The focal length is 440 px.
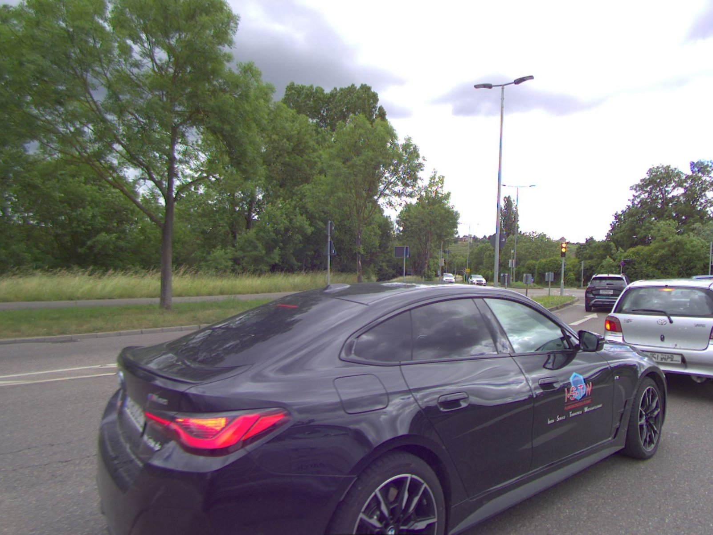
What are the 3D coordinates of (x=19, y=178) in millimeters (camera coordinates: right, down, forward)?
(-23338, -5950, 31832)

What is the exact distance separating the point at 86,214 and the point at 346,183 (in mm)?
23212

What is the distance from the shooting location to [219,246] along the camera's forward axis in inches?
1264

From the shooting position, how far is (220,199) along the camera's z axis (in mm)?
37236

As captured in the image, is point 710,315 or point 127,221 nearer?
point 710,315

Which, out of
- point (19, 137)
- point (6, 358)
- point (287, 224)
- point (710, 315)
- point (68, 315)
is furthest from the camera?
point (287, 224)

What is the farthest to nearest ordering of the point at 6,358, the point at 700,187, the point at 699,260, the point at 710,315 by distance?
the point at 700,187
the point at 699,260
the point at 6,358
the point at 710,315

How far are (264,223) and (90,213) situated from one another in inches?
543

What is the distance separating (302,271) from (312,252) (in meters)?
6.52

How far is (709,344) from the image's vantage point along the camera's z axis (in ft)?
16.9

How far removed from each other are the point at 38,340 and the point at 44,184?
2793 centimetres

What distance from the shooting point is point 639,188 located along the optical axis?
2023 inches

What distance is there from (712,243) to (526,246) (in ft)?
123

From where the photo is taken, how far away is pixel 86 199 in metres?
34.6

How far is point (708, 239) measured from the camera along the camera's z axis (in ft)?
131

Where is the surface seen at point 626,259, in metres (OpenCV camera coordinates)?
(27.78, -0.83, 43.62)

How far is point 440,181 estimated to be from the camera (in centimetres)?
3445

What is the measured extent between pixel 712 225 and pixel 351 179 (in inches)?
1503

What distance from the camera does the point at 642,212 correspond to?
53872mm

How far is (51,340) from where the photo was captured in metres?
9.69

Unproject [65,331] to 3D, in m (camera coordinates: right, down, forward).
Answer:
(-6.73, 1.43, 10.55)

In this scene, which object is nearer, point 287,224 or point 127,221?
point 287,224

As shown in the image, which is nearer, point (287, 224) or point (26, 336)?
point (26, 336)
